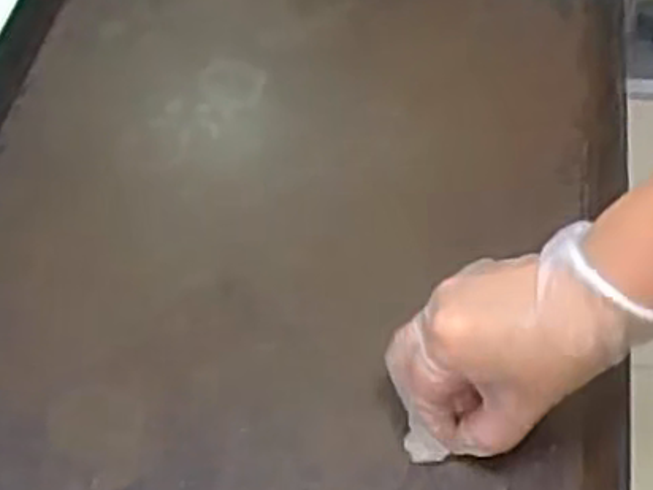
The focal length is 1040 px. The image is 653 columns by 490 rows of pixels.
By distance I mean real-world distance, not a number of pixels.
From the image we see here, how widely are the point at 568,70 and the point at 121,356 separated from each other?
1.208ft

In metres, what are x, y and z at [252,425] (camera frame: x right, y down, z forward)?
(-0.038, 0.094, 0.534)

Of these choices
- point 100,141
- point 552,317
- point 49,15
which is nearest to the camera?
point 552,317

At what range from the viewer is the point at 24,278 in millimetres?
583

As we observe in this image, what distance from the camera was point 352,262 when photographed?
604 mm

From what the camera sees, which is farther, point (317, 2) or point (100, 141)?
point (317, 2)

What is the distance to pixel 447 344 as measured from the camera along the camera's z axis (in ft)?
1.52

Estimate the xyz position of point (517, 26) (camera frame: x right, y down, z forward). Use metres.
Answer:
(0.135, -0.154, 0.750)

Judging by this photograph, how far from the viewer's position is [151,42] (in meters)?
0.74

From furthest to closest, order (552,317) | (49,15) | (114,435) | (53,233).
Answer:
(49,15), (53,233), (114,435), (552,317)

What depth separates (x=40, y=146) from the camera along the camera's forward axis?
65.8 centimetres

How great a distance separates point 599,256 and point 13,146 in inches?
15.18

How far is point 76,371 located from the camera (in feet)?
1.80

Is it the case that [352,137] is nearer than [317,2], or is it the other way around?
[352,137]

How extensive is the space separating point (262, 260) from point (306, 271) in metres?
0.03

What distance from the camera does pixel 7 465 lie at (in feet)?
1.69

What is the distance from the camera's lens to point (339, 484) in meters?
0.51

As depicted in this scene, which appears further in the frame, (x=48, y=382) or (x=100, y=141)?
(x=100, y=141)

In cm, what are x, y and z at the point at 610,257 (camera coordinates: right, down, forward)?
(12.4, 0.6, 45.9)

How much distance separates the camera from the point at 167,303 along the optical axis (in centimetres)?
58.4

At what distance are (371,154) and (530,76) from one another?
132 mm

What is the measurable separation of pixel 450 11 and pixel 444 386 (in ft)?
1.19

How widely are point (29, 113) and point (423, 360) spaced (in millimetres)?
352
